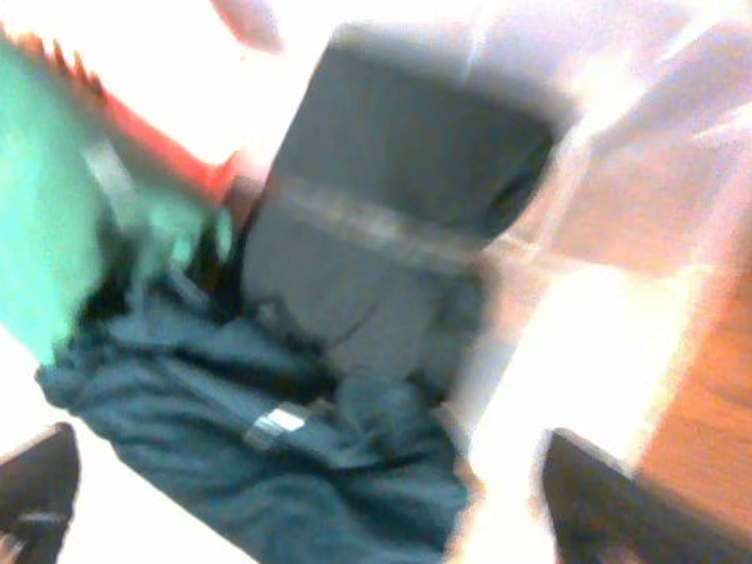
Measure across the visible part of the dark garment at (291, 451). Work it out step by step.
Physical size ≈ 18.4 cm
Edge pixels: (73, 348), (452, 528)
Size in the image = √((452 − 73)² + (528 − 348)²) = 420 px
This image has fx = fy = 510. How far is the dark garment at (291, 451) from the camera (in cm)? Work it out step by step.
Depth = focal length × physical size / size in the image = 510 × 18.4 / 420 = 22.3 cm
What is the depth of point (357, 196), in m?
0.243
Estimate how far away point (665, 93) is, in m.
0.252
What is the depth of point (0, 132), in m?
0.242
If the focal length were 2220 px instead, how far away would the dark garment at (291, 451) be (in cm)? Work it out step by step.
Depth = focal length × physical size / size in the image = 2220 × 18.4 / 420 = 97.3 cm
